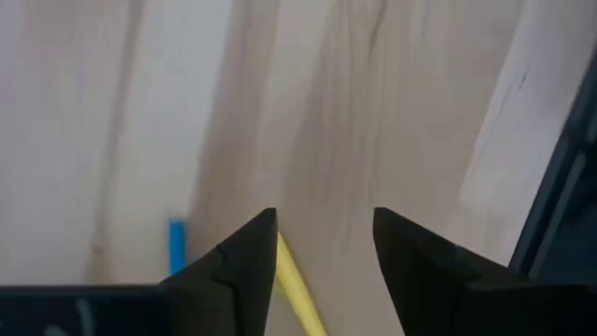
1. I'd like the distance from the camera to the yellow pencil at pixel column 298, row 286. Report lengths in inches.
approx. 6.5 inches
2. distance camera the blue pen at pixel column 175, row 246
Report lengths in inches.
approx. 6.2 inches
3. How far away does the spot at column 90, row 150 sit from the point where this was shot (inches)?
approx. 6.0 inches
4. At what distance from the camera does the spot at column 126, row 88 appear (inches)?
approx. 5.8 inches
